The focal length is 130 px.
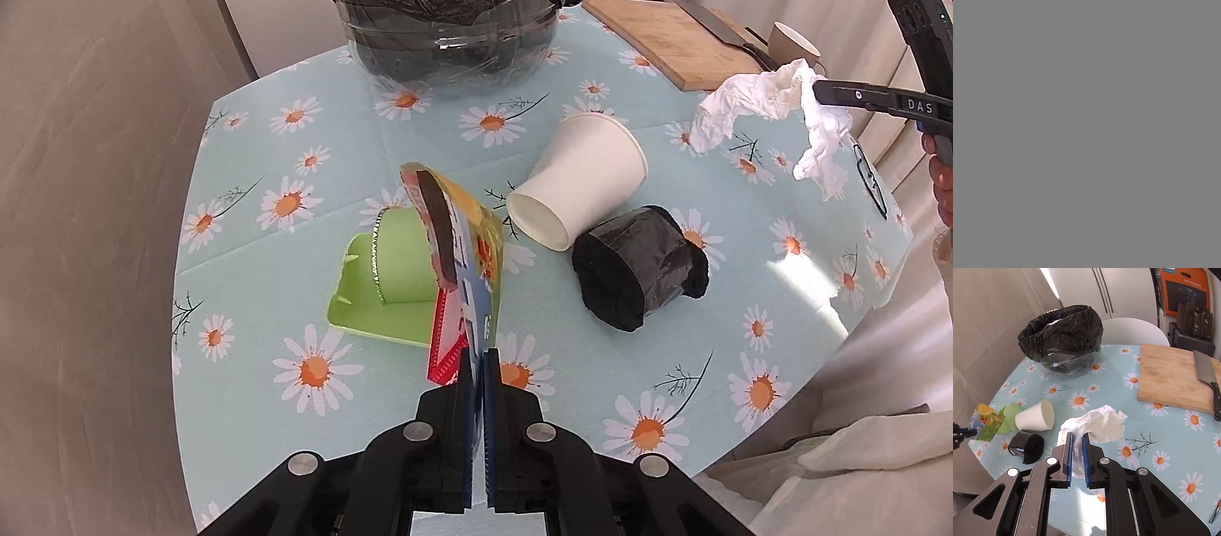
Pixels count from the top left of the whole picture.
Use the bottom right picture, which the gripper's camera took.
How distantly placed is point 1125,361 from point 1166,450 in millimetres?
291

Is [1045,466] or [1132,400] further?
[1132,400]

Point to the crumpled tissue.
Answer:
(1100, 422)

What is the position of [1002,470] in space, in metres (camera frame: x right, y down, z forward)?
(-0.233, 0.194, 0.260)

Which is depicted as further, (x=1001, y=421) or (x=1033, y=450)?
(x=1001, y=421)

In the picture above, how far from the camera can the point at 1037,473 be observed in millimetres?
61

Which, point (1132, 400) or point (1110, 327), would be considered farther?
point (1110, 327)

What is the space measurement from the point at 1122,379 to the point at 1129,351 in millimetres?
149

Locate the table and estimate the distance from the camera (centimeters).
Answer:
[1168, 443], 21.4 centimeters

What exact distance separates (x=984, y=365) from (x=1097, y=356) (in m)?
0.683

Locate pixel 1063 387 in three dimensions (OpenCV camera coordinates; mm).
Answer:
(-73, -45, 387)

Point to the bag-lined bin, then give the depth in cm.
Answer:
(1063,336), 24.6 cm

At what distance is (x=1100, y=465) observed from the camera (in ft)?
0.242

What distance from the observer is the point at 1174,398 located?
0.822 ft

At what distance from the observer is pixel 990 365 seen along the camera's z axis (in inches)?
23.86

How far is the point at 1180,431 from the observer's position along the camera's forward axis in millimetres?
219

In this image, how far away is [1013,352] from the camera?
0.750 metres

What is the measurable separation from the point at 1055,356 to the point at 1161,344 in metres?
0.397

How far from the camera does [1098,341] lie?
1.110ft

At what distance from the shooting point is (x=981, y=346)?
51.1cm
